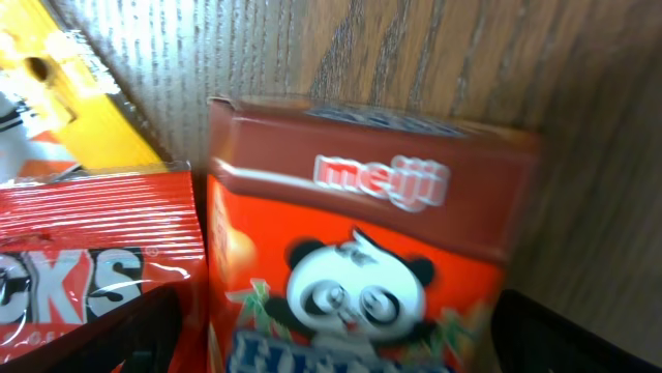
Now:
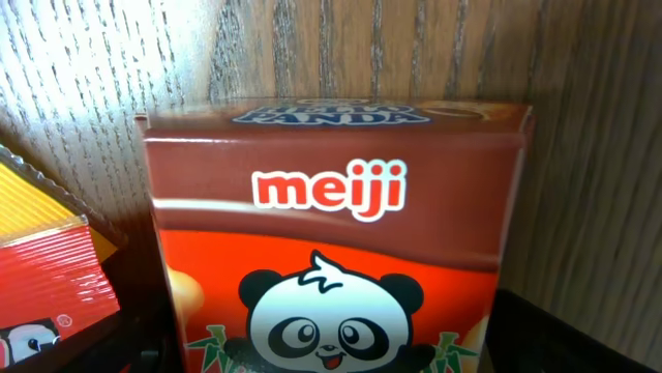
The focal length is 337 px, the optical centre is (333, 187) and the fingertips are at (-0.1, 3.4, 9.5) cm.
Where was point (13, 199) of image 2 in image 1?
[118, 140]
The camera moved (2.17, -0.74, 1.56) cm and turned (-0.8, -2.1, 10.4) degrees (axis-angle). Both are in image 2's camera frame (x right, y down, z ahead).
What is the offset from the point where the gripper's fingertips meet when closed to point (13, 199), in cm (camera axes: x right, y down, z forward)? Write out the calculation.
Same point in image 1: (118, 140)
Lens distortion: small
Corrected for the turn = (118, 140) rotated by (0.8, 2.1, -10.4) degrees = (129, 174)
Shift in x = 129 - 13 = 116 px
Pixels from centre = 129 - 333 = -204 px
Depth = (focal length * move right - pixels from centre * move ahead) / shift = (337 * 2.17 - (-204) * 1.56) / 116 = (731.29 - (-318.24)) / 116 = 1049.53 / 116 = 9.0 cm
Right of the camera = (x - centre x) * depth / focal length = (13 - 333) * 9.0 / 337 = -8.5 cm
Down from the camera = (y - centre y) * depth / focal length = (199 - 187) * 9.0 / 337 = 0.3 cm
Offset = (right, down, depth) - fingertips = (-8.5, 0.3, 9.0) - (-0.1, 3.4, 9.5) = (-8.4, -3.1, -0.5) cm
Between the fingers? no
